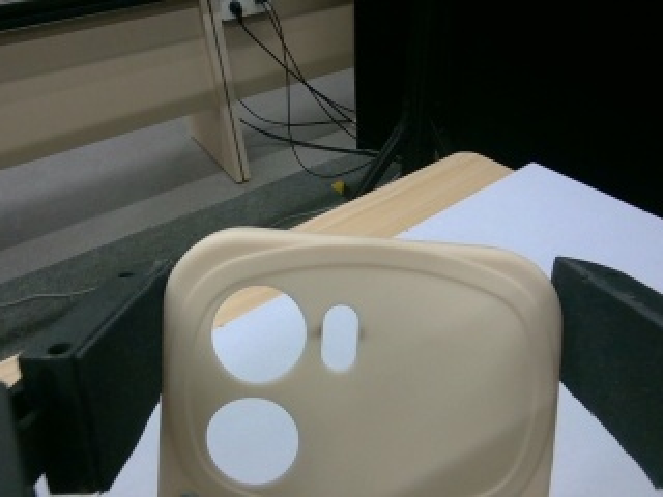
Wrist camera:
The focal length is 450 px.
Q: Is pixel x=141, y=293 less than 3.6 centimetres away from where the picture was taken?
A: No.
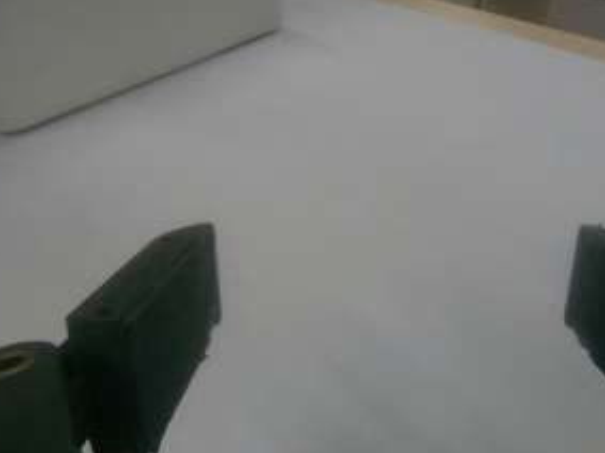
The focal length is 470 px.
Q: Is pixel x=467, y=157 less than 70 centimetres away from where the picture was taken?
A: Yes.
